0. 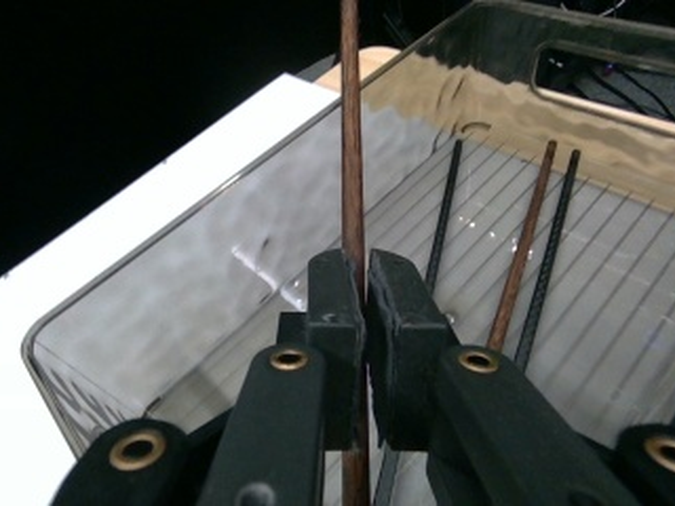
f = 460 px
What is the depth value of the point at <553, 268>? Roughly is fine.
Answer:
Close to 22 centimetres.
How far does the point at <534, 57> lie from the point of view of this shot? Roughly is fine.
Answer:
That's 24 centimetres.
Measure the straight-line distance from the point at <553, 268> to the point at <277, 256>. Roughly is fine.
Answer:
It comes to 13 centimetres.
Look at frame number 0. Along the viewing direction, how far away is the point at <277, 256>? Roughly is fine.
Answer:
It's roughly 22 centimetres from the lens.
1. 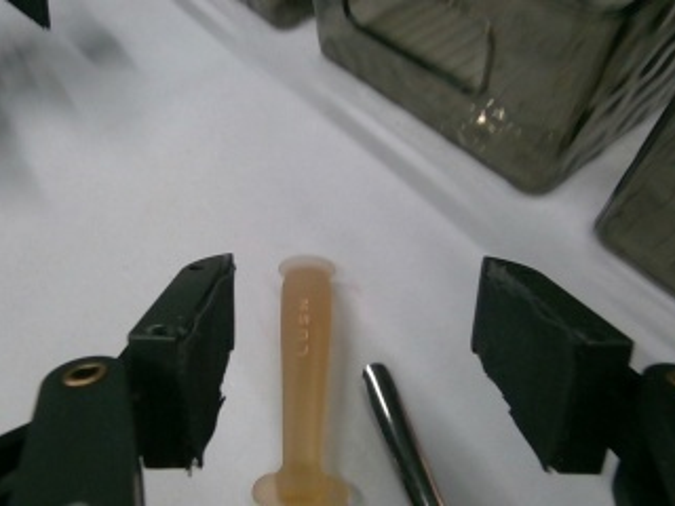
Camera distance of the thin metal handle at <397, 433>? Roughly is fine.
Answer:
14 centimetres or so.
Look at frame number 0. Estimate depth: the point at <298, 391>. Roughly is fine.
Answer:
That's 6 centimetres.
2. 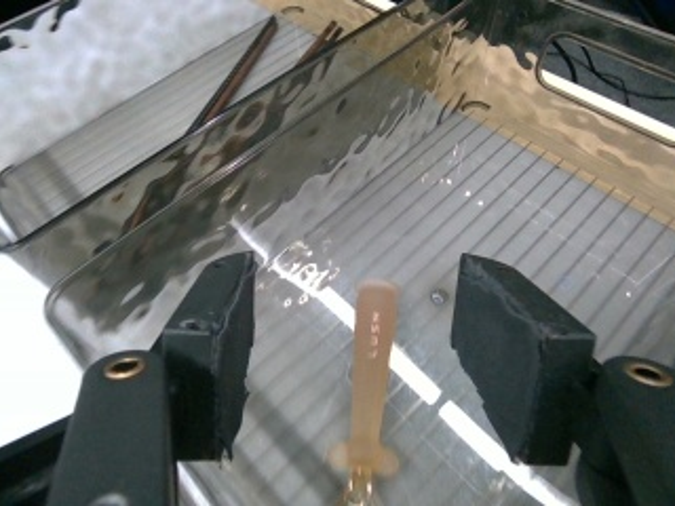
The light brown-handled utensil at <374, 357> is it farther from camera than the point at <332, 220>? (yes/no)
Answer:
no
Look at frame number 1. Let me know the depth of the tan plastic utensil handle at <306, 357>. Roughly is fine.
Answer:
15 centimetres.
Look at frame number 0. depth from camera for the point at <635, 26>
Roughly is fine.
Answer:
It's 20 centimetres away.
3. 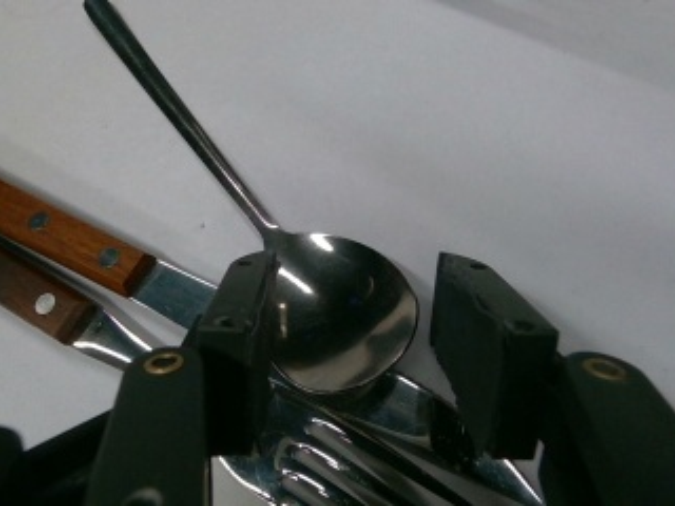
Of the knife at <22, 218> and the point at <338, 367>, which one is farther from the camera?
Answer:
The knife at <22, 218> is the more distant one.
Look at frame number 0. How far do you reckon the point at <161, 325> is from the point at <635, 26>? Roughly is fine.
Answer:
roughly 24 centimetres
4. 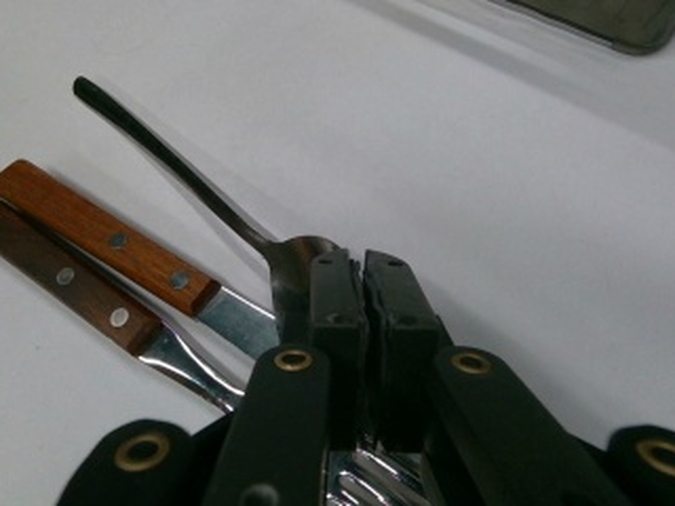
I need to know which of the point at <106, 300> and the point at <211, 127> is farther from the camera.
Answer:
The point at <211, 127> is more distant.
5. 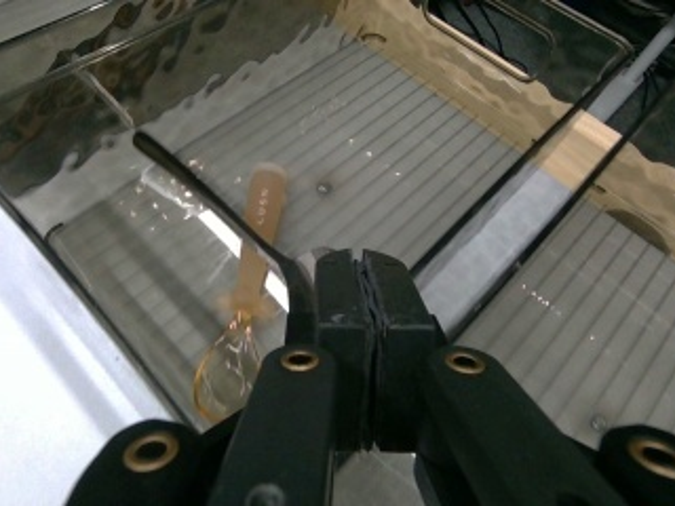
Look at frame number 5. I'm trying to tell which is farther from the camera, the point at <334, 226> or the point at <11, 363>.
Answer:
The point at <334, 226> is more distant.
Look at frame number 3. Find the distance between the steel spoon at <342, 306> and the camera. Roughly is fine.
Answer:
That's 9 centimetres.
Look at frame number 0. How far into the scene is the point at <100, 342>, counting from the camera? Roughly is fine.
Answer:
Approximately 17 centimetres.
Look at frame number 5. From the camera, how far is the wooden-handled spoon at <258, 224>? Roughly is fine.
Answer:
It's 22 centimetres away.
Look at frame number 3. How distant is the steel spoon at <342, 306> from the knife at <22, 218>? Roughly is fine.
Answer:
Straight line: 10 centimetres.
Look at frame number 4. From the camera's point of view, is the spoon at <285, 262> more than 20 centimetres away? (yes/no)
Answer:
no
